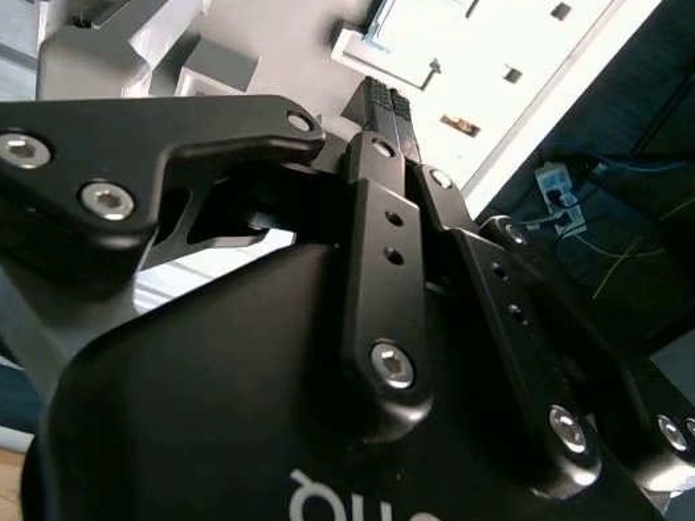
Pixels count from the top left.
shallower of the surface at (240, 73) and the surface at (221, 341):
The surface at (221, 341)
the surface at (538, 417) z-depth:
0.08 metres
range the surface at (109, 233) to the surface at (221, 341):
0.02 metres
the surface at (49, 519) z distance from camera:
0.05 metres
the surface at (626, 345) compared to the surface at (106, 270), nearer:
The surface at (106, 270)
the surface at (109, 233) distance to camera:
0.07 metres
